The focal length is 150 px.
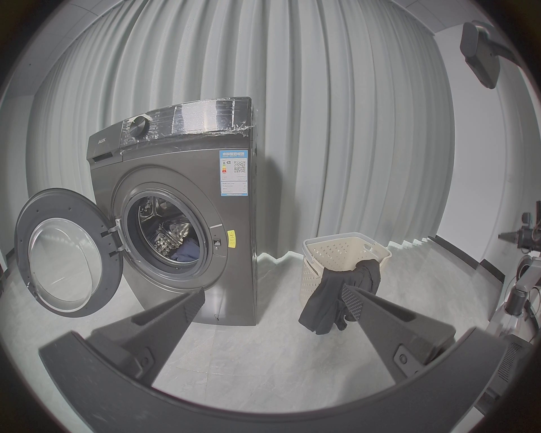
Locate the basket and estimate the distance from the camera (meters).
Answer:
[344,251], 0.750 meters

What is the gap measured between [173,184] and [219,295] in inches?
15.75

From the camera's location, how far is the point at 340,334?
1.690 ft

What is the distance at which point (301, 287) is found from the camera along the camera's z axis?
0.69 m

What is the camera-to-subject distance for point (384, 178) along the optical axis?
0.91 meters

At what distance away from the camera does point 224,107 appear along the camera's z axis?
27.7 cm

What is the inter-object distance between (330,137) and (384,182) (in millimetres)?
541

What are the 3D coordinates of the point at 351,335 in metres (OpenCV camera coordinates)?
(0.373, 0.548, 0.501)

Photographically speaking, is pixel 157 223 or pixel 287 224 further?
pixel 287 224

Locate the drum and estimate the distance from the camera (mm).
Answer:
(169, 234), 705 mm

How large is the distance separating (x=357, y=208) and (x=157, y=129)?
117.4 cm

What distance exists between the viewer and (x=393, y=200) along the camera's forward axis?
1.02m

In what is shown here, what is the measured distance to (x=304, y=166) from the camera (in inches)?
35.47

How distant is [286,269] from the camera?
3.189ft

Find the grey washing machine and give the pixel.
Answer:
(186,213)

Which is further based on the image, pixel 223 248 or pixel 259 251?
pixel 259 251

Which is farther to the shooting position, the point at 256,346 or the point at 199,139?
the point at 256,346

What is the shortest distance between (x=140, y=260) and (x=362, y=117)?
4.708 ft

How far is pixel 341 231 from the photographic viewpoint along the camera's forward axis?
1080 millimetres

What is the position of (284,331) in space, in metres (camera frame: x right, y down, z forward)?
(0.065, 0.519, 0.556)
